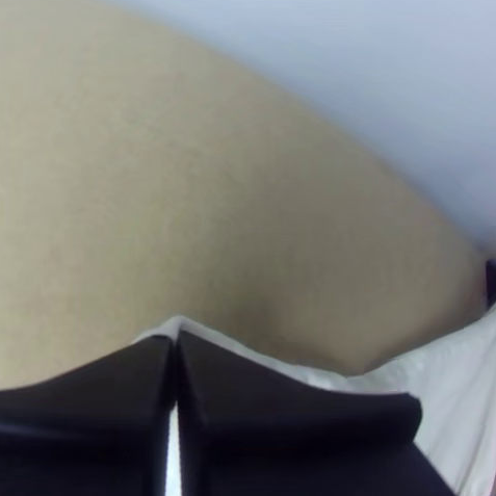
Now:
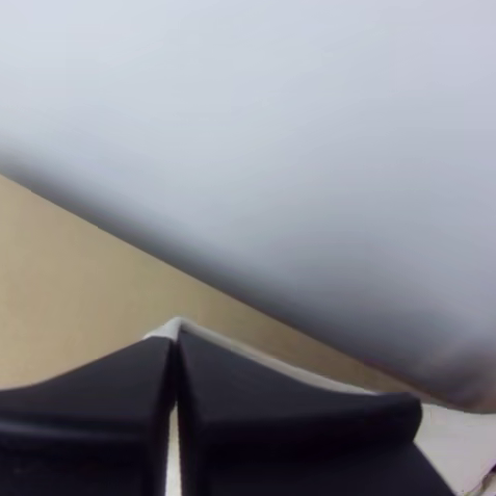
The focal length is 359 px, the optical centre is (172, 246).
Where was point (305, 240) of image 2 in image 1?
[307, 23]
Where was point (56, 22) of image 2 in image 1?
out of view
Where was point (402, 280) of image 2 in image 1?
[411, 81]
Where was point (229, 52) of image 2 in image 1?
out of view
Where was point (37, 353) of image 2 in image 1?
[15, 94]
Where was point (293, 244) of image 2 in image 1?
[295, 27]
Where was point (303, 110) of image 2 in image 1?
out of view
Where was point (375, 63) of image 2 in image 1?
out of view
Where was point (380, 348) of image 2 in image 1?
[387, 161]
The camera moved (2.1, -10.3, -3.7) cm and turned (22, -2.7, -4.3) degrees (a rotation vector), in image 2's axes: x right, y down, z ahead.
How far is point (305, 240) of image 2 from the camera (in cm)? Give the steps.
In image 1: (307, 23)
Lens distortion: too large to triangulate
Estimated depth ≈ 46.9 cm
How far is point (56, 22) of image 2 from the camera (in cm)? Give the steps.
In image 1: out of view, so can't triangulate
Estimated depth ≈ 35.4 cm
